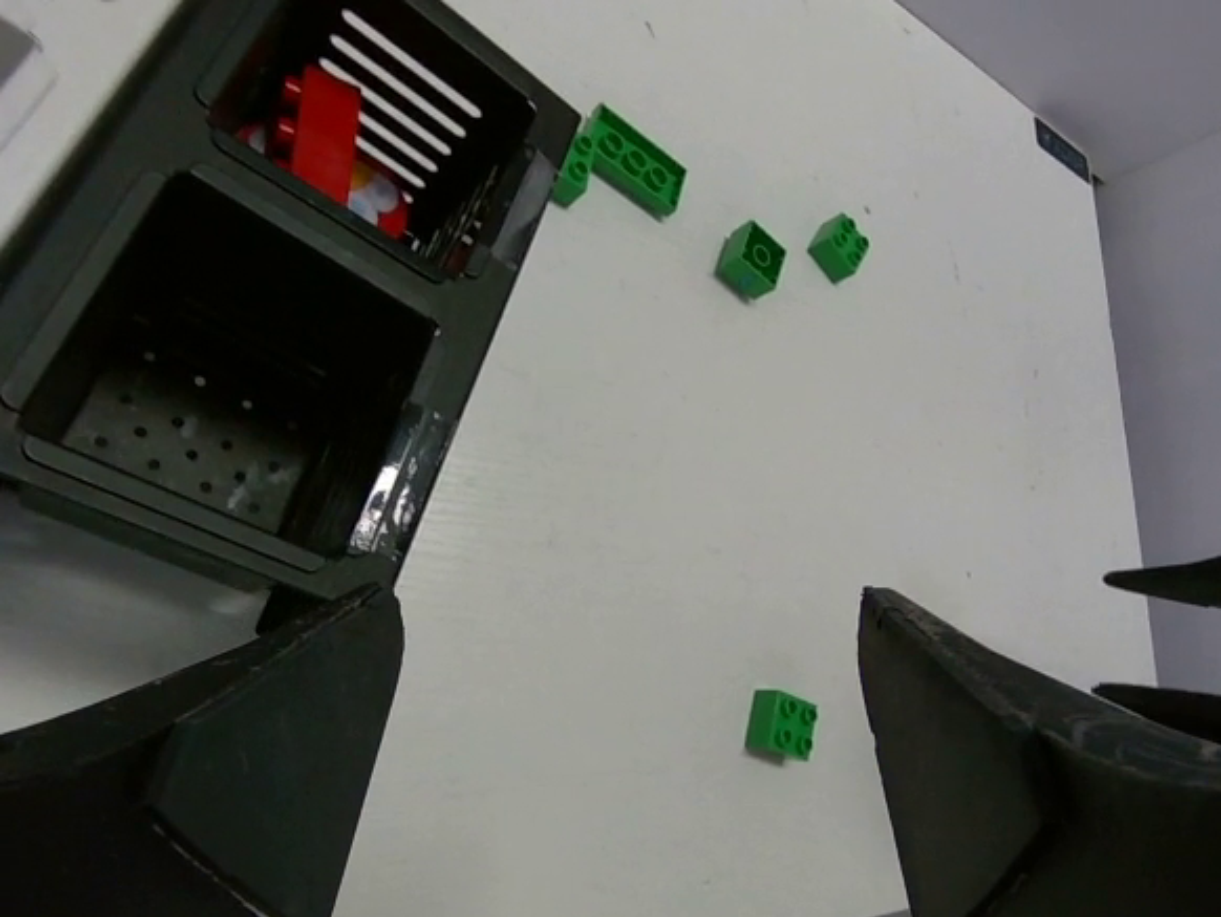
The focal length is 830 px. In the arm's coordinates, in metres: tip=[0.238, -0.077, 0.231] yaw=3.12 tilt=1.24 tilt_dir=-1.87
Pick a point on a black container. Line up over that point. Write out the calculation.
Black container: at (231, 378)
Spot straight below the gripper: (285, 669)
Offset right in the image ~ -0.037 m
Offset up in the image ~ 0.102 m
Image right, in the arm's axes = (cos(yaw), sin(yaw)) = (cos(3.12), sin(3.12)) = (-1.000, 0.022)
Image up, in the arm's axes = (-sin(yaw), cos(yaw)) = (-0.022, -1.000)
Move = offset right * image right + offset up * image up = -0.037 * (-1.000, 0.022) + 0.102 * (-0.022, -1.000) = (0.035, -0.103) m
Goal = tip + move = (0.238, -0.077) + (0.035, -0.103) = (0.273, -0.180) m
Distance to move = sqrt(0.035**2 + (-0.103)**2) = 0.109 m
Lined up before moving (within 0.02 m)? 0.109 >= 0.02, so no
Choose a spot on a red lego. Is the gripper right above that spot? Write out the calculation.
Red lego: at (326, 131)
Spot straight below the gripper: (285, 669)
Offset right in the image ~ -0.032 m (measured in the arm's xy plane; from this camera angle, the point appears right of the landing spot)
Offset up in the image ~ 0.169 m
Image right, in the arm's axes = (cos(yaw), sin(yaw)) = (cos(3.12), sin(3.12)) = (-1.000, 0.022)
Image up, in the arm's axes = (-sin(yaw), cos(yaw)) = (-0.022, -1.000)
Move = offset right * image right + offset up * image up = -0.032 * (-1.000, 0.022) + 0.169 * (-0.022, -1.000) = (0.028, -0.170) m
Goal = tip + move = (0.238, -0.077) + (0.028, -0.170) = (0.266, -0.247) m
Distance to move = sqrt(0.028**2 + (-0.170)**2) = 0.172 m
Lined up (within 0.02 m)? 0.172 >= 0.02, so no
